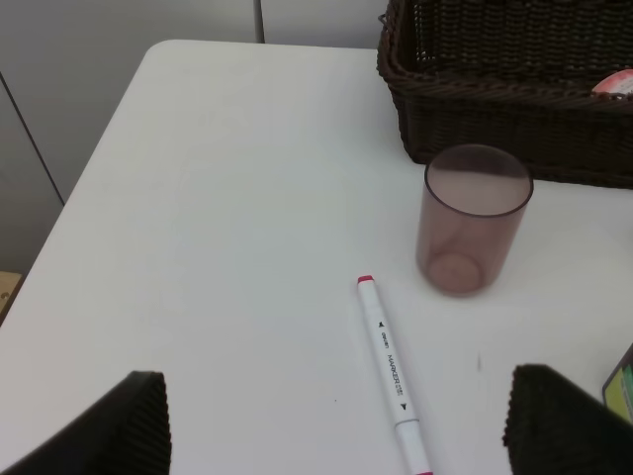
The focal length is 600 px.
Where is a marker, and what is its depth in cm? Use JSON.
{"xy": [381, 340], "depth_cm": 37.2}
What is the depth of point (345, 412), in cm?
35.5
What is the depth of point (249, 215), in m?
0.460
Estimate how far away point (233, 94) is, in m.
0.559
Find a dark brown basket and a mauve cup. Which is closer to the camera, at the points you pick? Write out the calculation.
Dark brown basket: pixel (497, 73), depth: about 57.8 cm
Mauve cup: pixel (478, 190), depth: about 37.1 cm
Compare the depths: 37.1 < 57.8
Answer: mauve cup
